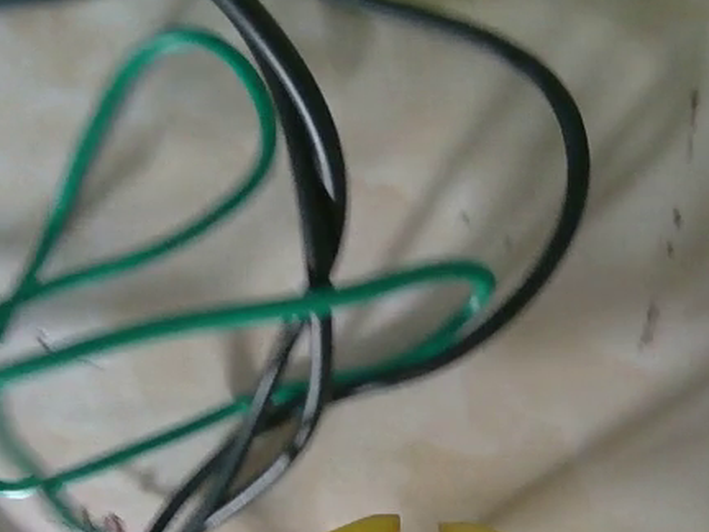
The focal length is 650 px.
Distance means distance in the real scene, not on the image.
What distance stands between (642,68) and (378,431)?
0.238 feet

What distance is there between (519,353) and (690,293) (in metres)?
0.028

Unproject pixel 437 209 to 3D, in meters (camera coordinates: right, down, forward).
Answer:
(0.014, -0.009, 0.106)

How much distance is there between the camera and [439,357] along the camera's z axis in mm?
105

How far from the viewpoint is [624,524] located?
0.099 meters

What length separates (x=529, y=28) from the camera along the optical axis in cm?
9.8

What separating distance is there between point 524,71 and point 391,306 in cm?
4.3

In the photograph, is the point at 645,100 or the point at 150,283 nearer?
the point at 645,100

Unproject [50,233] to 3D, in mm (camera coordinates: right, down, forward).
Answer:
(-61, -6, 134)

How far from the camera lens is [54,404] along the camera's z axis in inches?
5.48

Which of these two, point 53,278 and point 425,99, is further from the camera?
point 53,278

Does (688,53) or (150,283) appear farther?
(150,283)

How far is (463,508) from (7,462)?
0.103 metres

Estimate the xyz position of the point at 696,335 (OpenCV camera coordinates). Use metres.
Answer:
(0.052, 0.010, 0.093)

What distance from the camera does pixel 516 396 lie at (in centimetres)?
10.4

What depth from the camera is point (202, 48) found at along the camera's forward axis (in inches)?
4.65

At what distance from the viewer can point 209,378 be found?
0.125 m

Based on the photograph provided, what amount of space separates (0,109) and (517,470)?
122mm

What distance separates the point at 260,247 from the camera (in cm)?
11.8

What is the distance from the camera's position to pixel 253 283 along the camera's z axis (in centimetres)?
12.0
